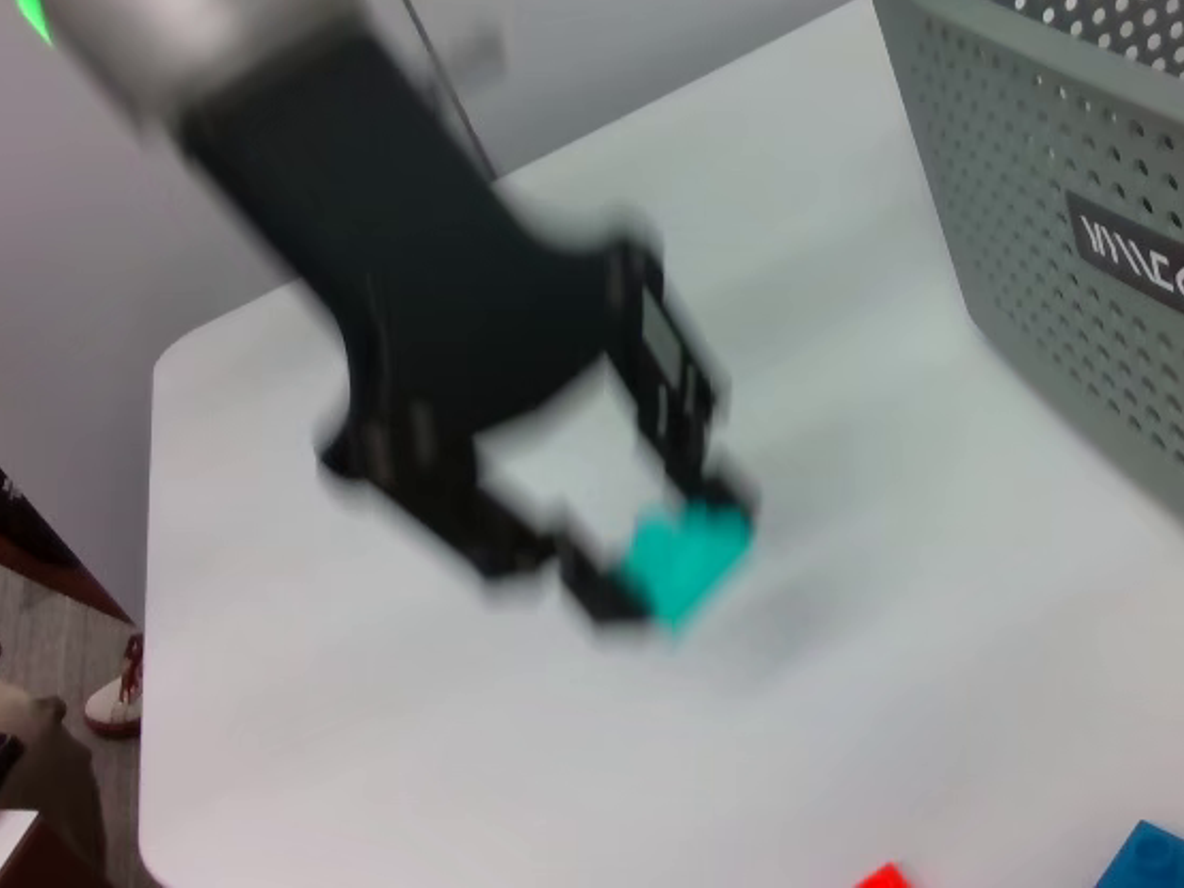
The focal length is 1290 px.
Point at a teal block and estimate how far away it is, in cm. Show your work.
Position in the image: (679, 558)
Edge pixels: (641, 596), (721, 510)
Size in the image = √((721 - 641)² + (596 - 510)²) = 117 px
Real size ≈ 3.2 cm
Depth = focal length · real size / size in the image = 1290 · 3.2 / 117 = 35.3 cm
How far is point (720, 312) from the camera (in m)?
0.56
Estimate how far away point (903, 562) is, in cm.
41.0
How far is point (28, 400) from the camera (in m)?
0.84
